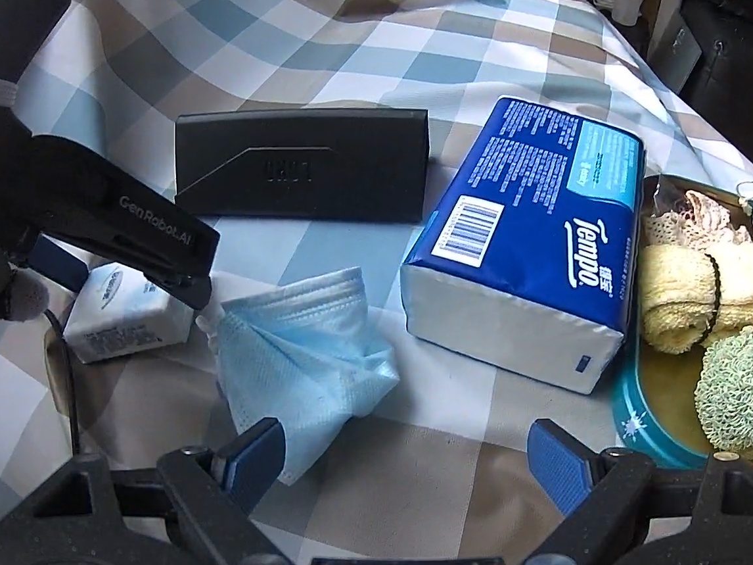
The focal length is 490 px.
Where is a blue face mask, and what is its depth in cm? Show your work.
Position in the image: (306, 354)
Opposite edges: (227, 404), (390, 347)
Size in the image = √((390 − 227)² + (404 − 347)²) = 173 px
Actual size ≈ 7.5 cm
Depth = focal length × actual size ÷ size in the image = 490 × 7.5 ÷ 173 = 21.2 cm
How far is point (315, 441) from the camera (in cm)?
18.4
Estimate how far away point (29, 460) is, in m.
0.193
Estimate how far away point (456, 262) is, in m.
0.197
